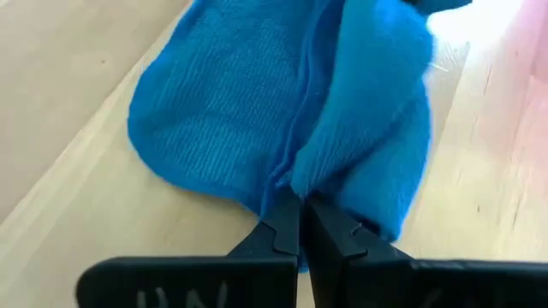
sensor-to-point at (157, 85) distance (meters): 0.102
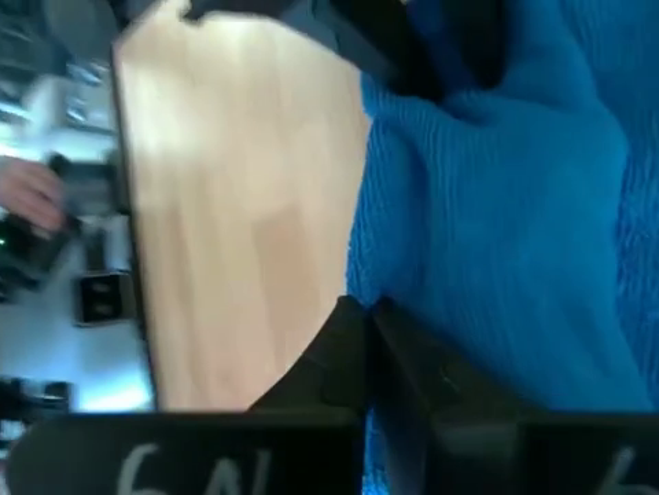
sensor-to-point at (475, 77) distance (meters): 0.116
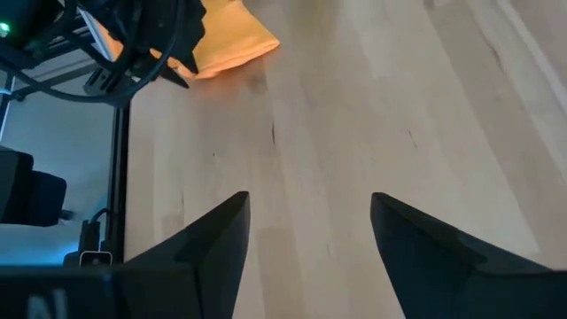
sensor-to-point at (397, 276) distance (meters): 0.086
